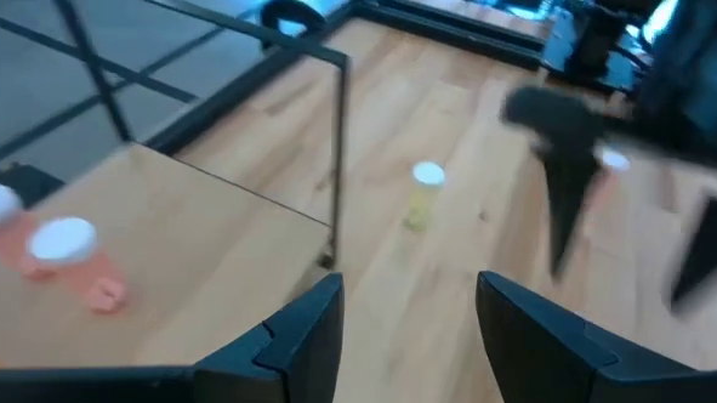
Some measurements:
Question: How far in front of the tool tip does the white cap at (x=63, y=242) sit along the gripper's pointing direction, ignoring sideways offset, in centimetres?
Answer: Approx. 8.1 cm

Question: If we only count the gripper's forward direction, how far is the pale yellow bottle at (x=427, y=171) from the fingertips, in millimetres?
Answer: Approx. 221 mm

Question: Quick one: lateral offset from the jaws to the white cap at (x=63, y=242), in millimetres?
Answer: Left 165 mm

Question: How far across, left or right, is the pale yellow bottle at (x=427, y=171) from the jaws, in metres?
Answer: Right 0.033 m

